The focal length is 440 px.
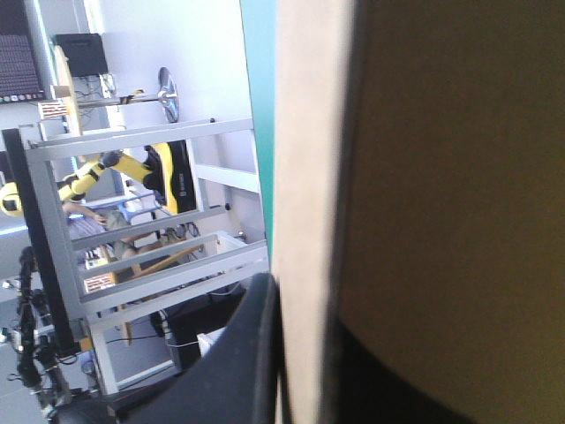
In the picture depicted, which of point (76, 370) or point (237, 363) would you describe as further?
point (76, 370)

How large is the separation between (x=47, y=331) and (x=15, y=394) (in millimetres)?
2008

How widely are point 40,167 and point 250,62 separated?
49.28 inches

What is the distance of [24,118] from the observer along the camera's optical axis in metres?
5.171

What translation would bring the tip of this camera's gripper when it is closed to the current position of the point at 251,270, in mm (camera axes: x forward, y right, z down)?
(1960, -136, 353)

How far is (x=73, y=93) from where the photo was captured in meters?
2.900

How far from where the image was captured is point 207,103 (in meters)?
2.765

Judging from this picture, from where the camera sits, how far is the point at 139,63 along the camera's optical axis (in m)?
4.017

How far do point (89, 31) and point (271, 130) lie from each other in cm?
570.7

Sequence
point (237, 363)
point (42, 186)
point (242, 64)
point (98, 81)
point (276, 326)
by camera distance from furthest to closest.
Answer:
point (98, 81)
point (242, 64)
point (42, 186)
point (276, 326)
point (237, 363)

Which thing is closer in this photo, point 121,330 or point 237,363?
point 237,363

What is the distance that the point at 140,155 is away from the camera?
3.776 meters

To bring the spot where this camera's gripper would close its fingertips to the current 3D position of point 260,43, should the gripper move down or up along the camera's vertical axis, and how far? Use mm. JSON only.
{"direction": "up", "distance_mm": 181}

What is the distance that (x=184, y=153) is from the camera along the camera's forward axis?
3.133 m

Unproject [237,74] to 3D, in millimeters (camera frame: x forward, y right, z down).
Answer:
(2294, -222, -607)

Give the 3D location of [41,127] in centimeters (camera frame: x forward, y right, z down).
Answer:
(410.1, -220.7, -58.3)

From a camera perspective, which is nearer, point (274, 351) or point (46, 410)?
point (274, 351)

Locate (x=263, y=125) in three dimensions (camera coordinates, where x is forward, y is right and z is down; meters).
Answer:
(0.473, -0.017, -0.070)

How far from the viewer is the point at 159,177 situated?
3.444 m

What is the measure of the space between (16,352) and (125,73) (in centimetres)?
349.4

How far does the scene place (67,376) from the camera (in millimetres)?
1891

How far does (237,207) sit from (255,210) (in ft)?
0.898

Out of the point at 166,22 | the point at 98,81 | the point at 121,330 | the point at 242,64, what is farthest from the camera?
the point at 98,81

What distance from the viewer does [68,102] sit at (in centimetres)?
296.9

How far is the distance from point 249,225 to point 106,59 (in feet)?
11.795

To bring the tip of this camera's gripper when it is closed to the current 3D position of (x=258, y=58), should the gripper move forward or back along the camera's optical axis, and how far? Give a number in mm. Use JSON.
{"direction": "forward", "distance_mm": 336}

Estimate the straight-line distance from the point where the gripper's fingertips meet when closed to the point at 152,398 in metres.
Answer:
1.594
